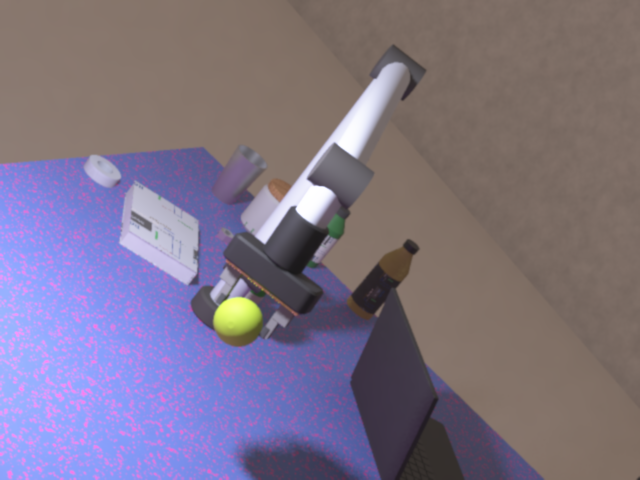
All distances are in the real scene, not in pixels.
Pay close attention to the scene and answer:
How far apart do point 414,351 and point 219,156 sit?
3.008 m

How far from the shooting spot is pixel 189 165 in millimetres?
3177

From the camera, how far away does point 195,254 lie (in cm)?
279.6

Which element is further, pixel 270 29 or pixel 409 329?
pixel 270 29

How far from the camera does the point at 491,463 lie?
2.984 meters

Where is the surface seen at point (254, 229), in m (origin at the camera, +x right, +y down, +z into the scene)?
(-0.120, -0.019, 3.092)

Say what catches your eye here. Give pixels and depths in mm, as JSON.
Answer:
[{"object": "laptop", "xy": [400, 403], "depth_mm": 2641}]

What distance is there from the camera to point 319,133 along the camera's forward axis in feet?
21.210

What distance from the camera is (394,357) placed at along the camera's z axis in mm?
2705

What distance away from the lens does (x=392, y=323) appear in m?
2.745

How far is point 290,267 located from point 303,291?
0.120ft

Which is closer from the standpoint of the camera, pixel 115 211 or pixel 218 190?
pixel 115 211

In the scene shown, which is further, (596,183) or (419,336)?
(596,183)

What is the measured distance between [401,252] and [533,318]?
3349 mm

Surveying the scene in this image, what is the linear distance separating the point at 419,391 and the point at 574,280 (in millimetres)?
4090

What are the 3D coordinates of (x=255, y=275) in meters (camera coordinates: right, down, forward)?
(-0.086, 0.047, 2.250)

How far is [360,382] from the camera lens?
2.817 meters

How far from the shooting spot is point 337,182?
2.207 m
